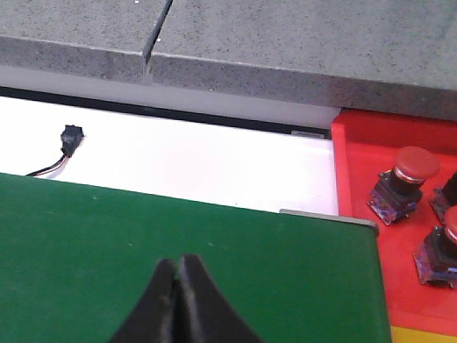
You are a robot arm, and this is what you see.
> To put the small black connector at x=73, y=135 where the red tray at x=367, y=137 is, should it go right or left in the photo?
right
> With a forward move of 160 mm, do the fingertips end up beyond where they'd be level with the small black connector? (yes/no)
no
